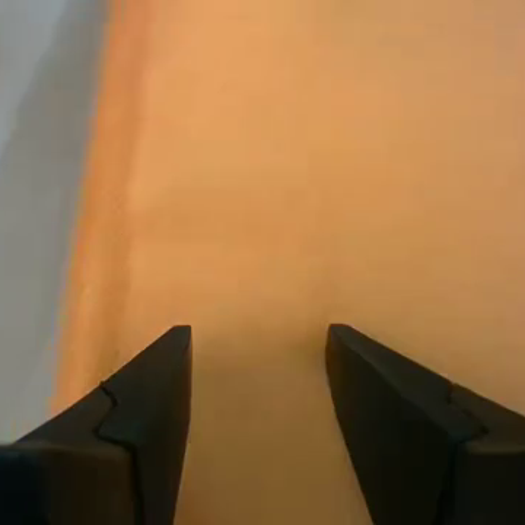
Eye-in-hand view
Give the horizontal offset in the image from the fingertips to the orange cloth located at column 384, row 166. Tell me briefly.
Probably 3.5 cm to the right.
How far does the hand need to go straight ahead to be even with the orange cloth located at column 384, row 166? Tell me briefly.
About 3.3 cm, forward only.
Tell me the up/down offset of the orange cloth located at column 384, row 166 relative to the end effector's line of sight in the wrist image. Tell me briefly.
Shift 3.7 cm up to line up.
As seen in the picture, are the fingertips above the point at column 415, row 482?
Yes.
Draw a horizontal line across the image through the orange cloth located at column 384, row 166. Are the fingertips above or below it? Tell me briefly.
The fingertips appear below the orange cloth located at column 384, row 166 in the image.
